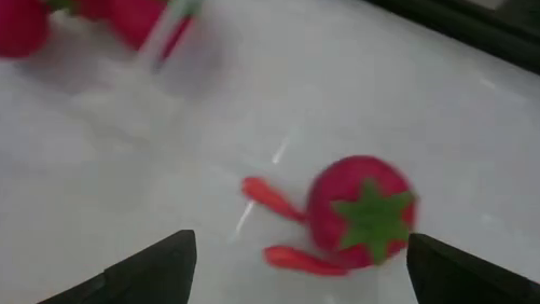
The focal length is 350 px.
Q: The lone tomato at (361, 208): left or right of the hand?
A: right
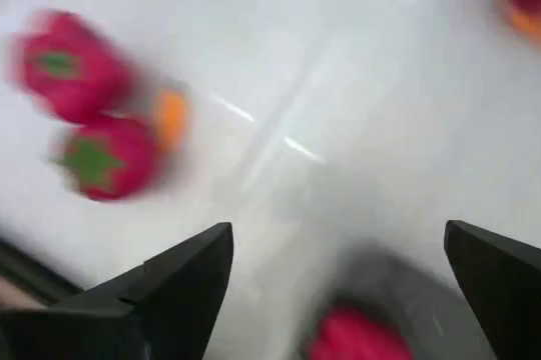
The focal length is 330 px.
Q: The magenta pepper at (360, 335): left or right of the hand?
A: right
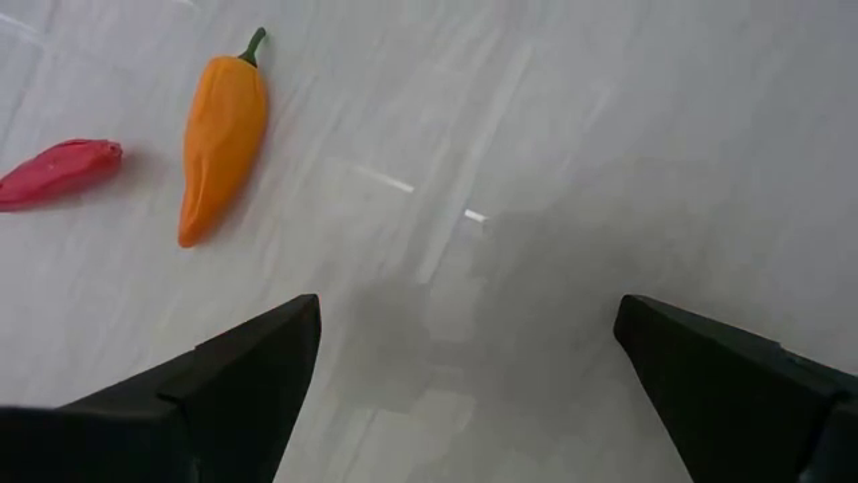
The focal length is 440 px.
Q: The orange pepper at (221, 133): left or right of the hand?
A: left
